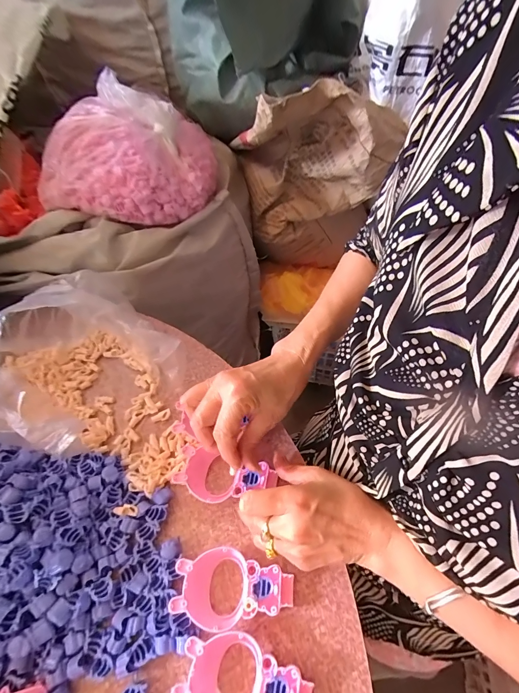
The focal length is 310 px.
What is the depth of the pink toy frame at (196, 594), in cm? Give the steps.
Edge pixels: (170, 613), (292, 574)
True span ≈ 11.5 cm
Span in the image = √((292 - 170)² + (613 - 574)²) = 128 px
Depth = focal length × true span / span in the image = 310 × 11.5 / 128 = 27.9 cm
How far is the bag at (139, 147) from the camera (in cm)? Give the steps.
Edge pixels: (42, 161), (217, 162)
True span ≈ 30.3 cm
Span in the image = √((217 - 42)² + (162 - 161)²) = 175 px
Depth = focal length × true span / span in the image = 310 × 30.3 / 175 = 53.7 cm
